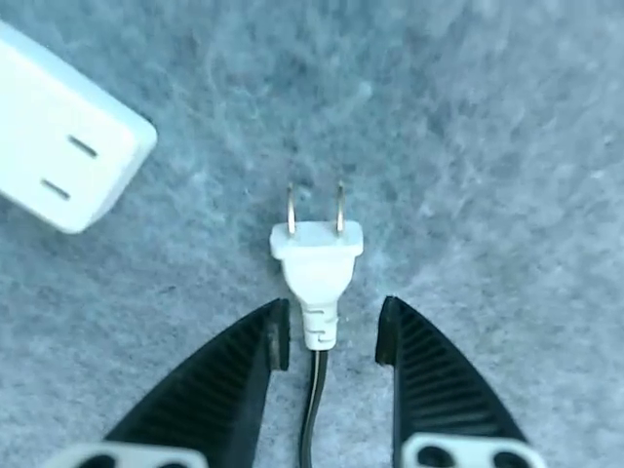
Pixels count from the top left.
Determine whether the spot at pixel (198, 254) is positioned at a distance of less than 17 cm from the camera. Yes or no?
yes
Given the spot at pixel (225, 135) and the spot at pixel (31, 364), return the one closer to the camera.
spot at pixel (225, 135)
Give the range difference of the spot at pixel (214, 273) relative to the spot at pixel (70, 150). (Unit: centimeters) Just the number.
2.2
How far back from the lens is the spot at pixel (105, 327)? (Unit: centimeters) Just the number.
13.7
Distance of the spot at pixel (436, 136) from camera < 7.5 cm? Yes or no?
no
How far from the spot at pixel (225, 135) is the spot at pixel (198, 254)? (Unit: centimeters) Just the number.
3.6
